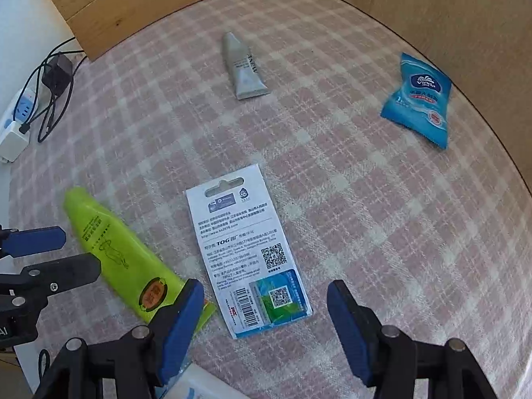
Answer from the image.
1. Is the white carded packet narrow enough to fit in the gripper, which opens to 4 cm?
no
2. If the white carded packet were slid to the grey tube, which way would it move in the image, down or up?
up
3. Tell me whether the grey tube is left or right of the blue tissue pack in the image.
left
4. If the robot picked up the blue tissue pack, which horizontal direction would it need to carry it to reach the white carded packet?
left
